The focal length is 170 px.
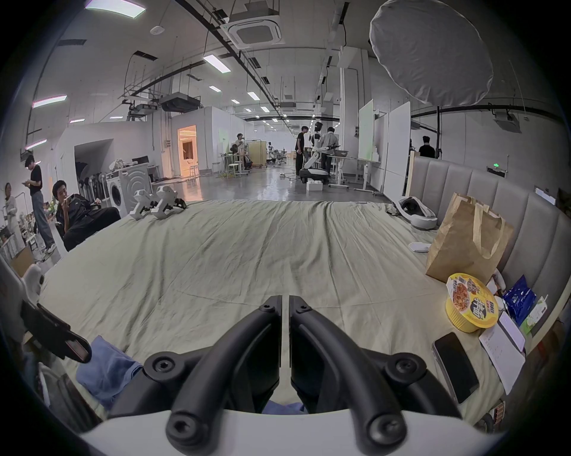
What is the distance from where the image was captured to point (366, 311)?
30.4 centimetres

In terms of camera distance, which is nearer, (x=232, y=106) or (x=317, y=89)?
(x=317, y=89)

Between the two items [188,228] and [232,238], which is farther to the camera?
[188,228]

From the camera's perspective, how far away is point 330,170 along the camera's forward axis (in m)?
4.163

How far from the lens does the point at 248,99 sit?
590.6 cm

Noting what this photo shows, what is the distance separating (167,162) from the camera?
5901 millimetres

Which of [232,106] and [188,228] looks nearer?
[188,228]

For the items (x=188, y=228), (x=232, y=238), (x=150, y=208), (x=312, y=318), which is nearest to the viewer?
(x=312, y=318)

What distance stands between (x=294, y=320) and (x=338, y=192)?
3.587 m

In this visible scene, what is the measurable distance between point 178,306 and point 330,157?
4415 mm

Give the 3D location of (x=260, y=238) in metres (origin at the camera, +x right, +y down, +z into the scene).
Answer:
(-0.088, 0.036, 0.589)

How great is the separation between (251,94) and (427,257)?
26.579 feet

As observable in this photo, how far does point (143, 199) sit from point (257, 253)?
0.936 m

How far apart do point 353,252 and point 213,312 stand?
43.1 cm

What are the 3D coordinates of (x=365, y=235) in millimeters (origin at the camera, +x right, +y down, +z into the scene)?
(307, 26, 607)

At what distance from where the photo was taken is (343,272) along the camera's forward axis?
1.390ft

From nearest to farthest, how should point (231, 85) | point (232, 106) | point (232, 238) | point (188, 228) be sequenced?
1. point (232, 238)
2. point (188, 228)
3. point (231, 85)
4. point (232, 106)

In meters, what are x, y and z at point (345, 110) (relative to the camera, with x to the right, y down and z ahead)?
(2.034, -4.004, 4.628)

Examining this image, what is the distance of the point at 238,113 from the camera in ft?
20.472

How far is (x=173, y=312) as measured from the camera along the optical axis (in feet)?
0.931

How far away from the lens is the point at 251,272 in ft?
1.400

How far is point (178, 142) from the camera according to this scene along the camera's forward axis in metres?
5.857

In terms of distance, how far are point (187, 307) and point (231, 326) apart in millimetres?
114
